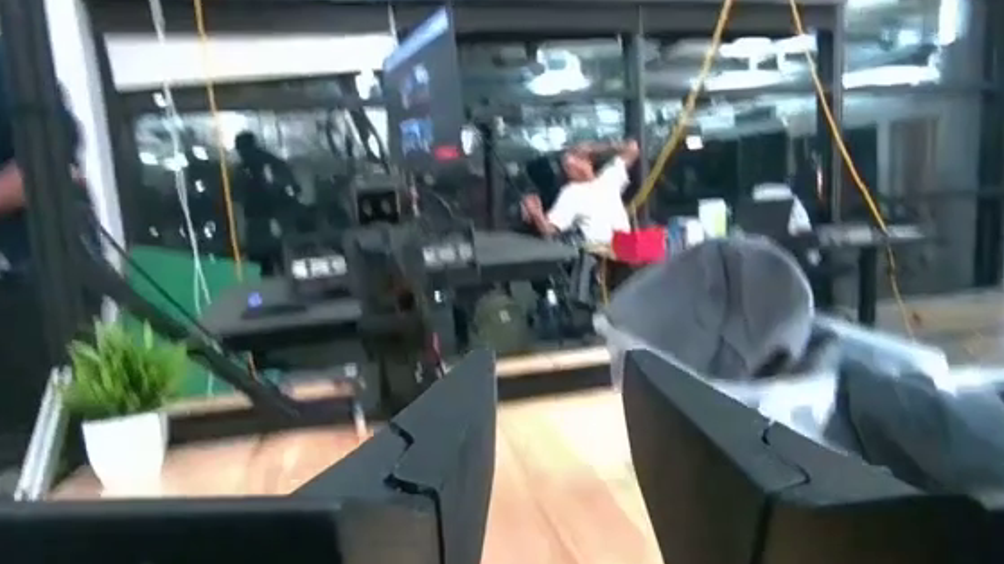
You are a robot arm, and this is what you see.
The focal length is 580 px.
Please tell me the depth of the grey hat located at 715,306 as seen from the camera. The depth is 52.0 centimetres.
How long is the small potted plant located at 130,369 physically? About 15.2 centimetres, I think.
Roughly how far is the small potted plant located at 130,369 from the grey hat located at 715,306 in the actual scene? It's about 59.5 centimetres.
